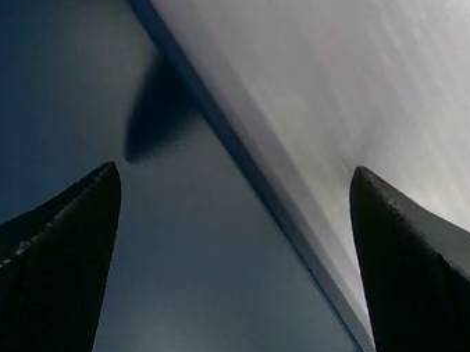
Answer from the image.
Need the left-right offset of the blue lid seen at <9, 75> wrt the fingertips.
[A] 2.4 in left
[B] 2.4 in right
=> A
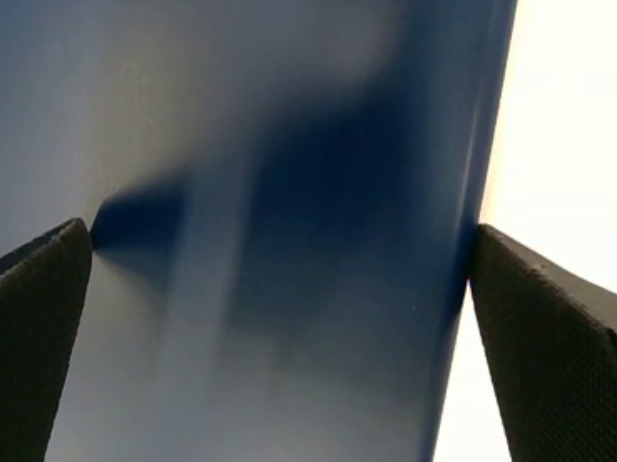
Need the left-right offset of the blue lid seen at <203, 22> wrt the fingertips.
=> 0.6 in left
